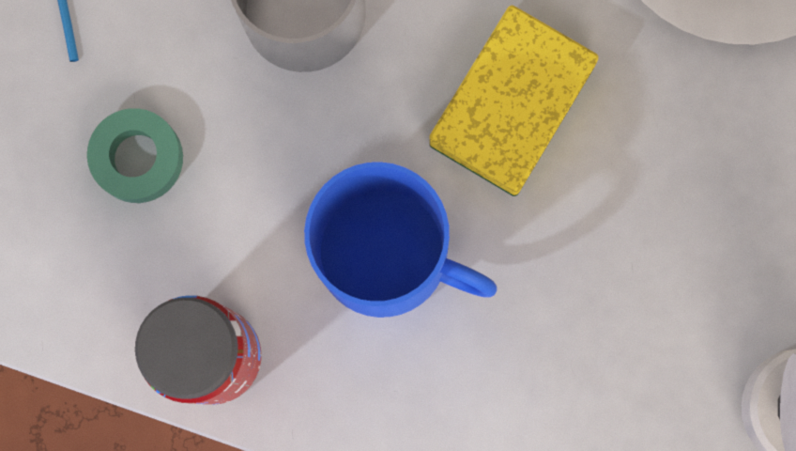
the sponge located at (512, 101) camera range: 0.997m
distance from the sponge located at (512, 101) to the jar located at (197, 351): 0.273m
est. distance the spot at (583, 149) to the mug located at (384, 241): 0.148m
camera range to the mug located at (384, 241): 1.011m
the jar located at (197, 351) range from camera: 0.885m
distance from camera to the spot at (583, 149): 1.020m
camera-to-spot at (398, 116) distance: 1.026m
